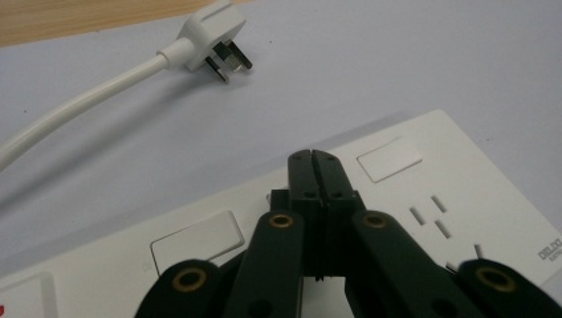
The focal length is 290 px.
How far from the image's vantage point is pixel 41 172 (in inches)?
5.22

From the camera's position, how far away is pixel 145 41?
0.185 metres

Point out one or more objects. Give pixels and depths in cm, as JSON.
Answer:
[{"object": "white plug", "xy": [204, 51], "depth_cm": 15.5}]

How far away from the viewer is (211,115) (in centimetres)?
16.1

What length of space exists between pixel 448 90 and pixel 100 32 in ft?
0.773

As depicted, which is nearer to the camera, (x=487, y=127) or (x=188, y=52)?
(x=188, y=52)

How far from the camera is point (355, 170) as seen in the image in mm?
124

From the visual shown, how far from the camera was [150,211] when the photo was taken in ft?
0.425

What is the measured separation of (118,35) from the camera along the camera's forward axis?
18.5cm

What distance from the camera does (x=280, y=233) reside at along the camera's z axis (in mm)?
66

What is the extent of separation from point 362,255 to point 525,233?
0.100 m

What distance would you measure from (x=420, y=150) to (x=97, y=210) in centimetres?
15.0

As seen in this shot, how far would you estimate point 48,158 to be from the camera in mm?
136

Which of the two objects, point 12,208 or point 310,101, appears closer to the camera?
point 12,208

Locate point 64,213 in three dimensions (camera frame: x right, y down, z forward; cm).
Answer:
(-9.5, 2.4, 12.4)

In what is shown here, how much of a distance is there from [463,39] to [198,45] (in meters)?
0.212

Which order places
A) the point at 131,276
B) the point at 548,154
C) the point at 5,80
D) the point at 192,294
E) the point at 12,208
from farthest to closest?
the point at 548,154 → the point at 5,80 → the point at 12,208 → the point at 131,276 → the point at 192,294

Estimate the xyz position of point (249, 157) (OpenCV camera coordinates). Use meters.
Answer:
(-0.016, -0.001, 0.151)
